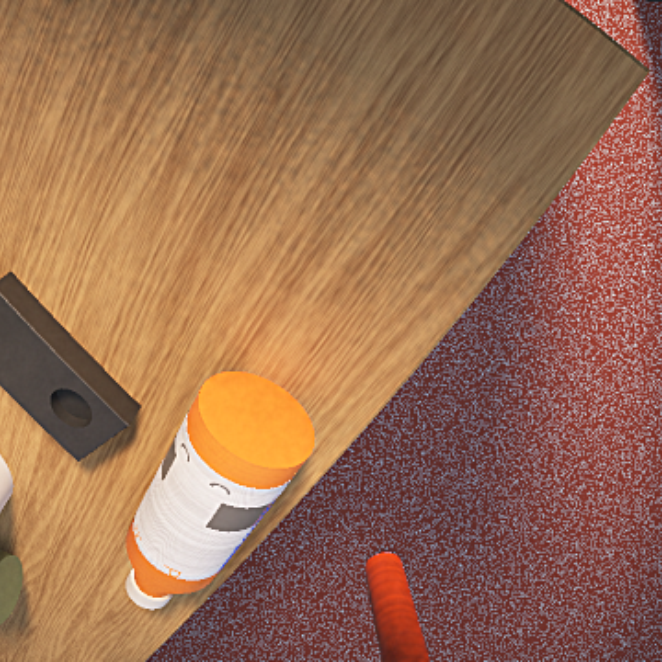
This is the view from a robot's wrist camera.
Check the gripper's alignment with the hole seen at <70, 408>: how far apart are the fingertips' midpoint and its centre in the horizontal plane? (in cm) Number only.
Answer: 13
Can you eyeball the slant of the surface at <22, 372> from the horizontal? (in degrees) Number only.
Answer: 0
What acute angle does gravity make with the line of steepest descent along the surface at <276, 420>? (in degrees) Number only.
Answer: 0
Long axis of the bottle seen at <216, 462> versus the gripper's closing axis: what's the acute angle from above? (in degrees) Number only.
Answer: 61
